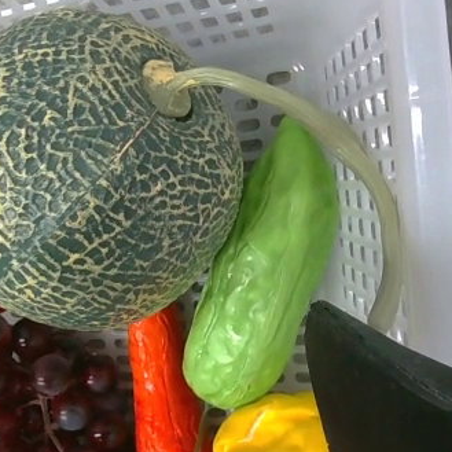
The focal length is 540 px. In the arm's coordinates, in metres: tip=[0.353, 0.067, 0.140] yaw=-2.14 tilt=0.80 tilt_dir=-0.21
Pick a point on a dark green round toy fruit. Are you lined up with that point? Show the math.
Dark green round toy fruit: at (83, 205)
Where the gripper would land if lowered straight down: (195, 279)
Gap right in the picture ≈ -0.022 m
Gap up in the picture ≈ 0.029 m
Picture right, in the arm's axes = (cos(yaw), sin(yaw)) = (cos(-2.14), sin(-2.14)) = (-0.539, -0.842)
Picture up, in the arm's axes = (-sin(yaw), cos(yaw)) = (0.842, -0.539)
Move = gap right · picture right + gap up · picture up = -0.022 · (-0.539, -0.842) + 0.029 · (0.842, -0.539) = (0.036, 0.003) m
Goal = tip + move = (0.353, 0.067) + (0.036, 0.003) = (0.389, 0.070) m
Length of the move = √(0.036² + 0.003²) = 0.036 m
Lined up (within 0.02 m)? 0.036 ≥ 0.02, so no
